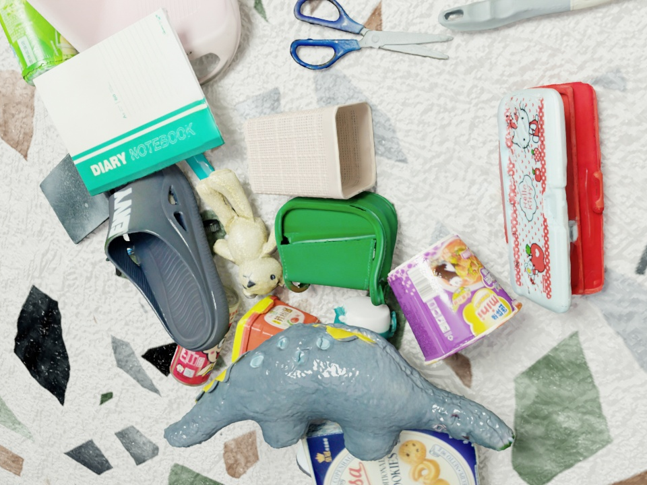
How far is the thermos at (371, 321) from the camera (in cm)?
71.6
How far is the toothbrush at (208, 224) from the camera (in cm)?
79.3
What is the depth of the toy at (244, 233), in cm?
71.1
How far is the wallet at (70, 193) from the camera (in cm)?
81.9
